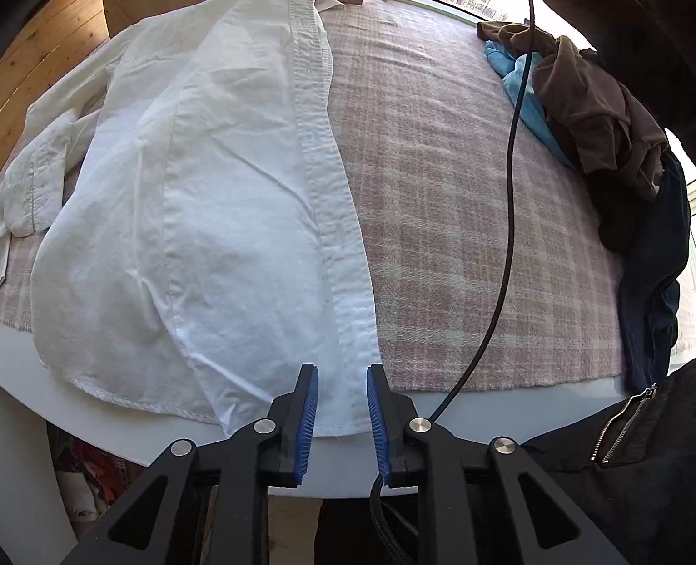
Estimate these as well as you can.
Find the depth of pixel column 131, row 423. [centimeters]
approx. 12.3 centimeters
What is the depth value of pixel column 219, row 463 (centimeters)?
approx. 6.1 centimeters
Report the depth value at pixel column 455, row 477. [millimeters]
approx. 54 millimeters
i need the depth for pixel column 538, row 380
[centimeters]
approx. 17.9 centimeters
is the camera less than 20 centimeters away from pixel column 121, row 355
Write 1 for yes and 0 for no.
1
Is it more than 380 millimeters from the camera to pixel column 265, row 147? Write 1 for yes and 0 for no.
0
